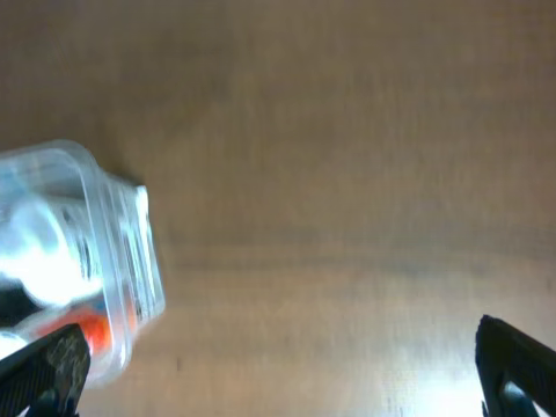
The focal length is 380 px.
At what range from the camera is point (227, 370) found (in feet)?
0.957

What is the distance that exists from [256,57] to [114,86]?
12.2cm

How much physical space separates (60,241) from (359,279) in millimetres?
206

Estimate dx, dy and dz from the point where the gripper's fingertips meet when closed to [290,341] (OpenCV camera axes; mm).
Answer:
(12, 68, 196)

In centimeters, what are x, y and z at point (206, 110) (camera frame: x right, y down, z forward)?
(-5.8, -8.0, 30.4)

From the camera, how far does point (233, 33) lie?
1.006ft

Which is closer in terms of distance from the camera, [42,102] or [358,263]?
[358,263]

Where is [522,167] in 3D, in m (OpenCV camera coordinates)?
(0.186, -0.031, 0.290)

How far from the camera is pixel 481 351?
0.087 meters

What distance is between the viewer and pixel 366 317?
289mm

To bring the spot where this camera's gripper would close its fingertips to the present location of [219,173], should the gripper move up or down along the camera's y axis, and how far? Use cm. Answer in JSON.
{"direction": "up", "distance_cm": 6.3}

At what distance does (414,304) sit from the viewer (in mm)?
288

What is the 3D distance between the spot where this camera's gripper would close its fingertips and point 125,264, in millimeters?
169

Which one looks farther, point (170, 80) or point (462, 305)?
point (170, 80)

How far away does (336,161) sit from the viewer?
29.7 centimetres

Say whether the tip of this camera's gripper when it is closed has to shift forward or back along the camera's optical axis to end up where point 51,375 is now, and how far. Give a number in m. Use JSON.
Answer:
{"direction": "back", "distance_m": 0.018}

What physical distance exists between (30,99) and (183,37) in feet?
0.466

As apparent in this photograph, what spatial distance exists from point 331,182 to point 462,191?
0.100 meters

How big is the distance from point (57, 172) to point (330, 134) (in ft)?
0.635

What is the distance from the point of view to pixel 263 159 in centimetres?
30.0

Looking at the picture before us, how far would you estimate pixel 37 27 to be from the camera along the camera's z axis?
12.45 inches

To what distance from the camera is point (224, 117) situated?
0.994 ft

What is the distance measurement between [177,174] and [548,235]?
0.947 ft

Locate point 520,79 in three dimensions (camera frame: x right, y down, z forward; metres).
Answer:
(0.188, -0.100, 0.293)
